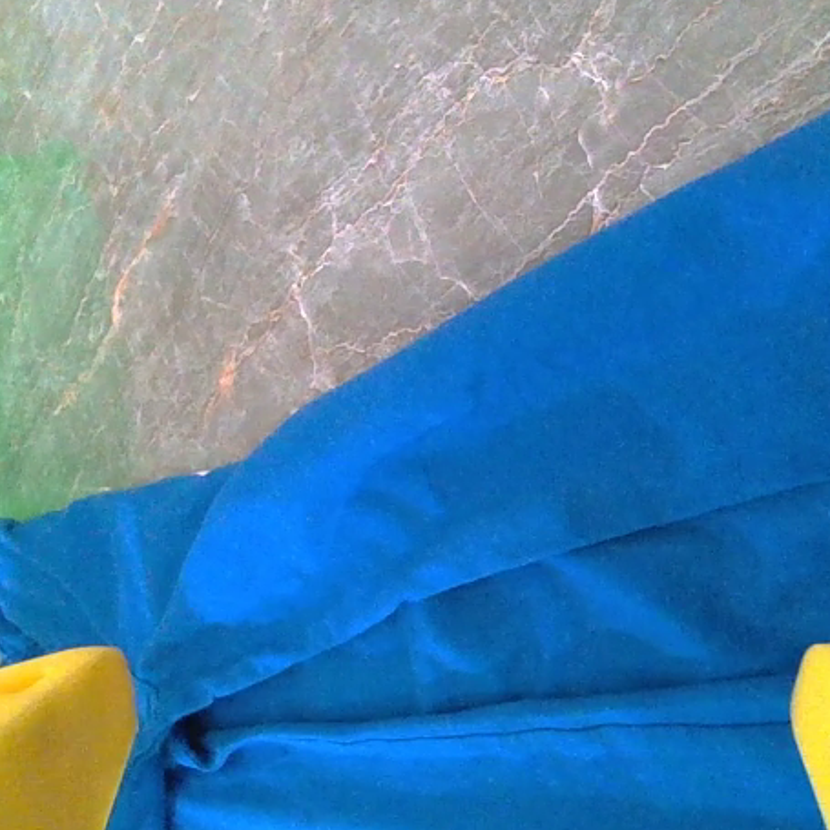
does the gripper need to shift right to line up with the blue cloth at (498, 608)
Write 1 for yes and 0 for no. 1
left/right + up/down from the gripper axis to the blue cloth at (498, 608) In the gripper frame, pointing the fingers straight at the blue cloth at (498, 608) calls for a shift of 0.012 m to the right and 0.085 m down.
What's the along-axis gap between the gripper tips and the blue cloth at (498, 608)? The approach-axis offset between the TCP and the blue cloth at (498, 608) is 0.111 m.
